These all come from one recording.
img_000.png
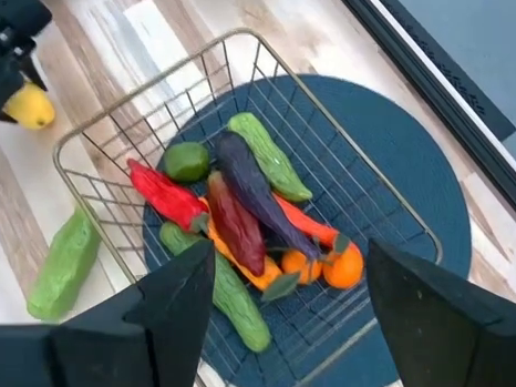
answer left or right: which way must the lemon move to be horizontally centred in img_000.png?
Right

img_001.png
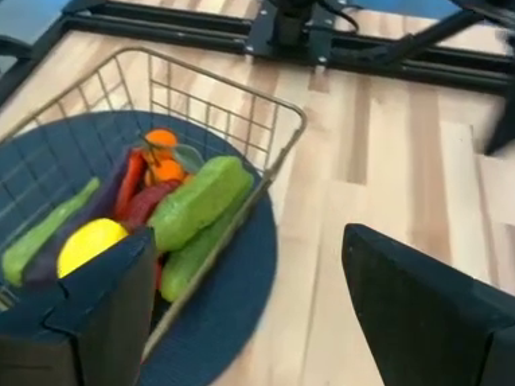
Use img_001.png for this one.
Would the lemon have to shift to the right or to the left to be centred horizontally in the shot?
Right

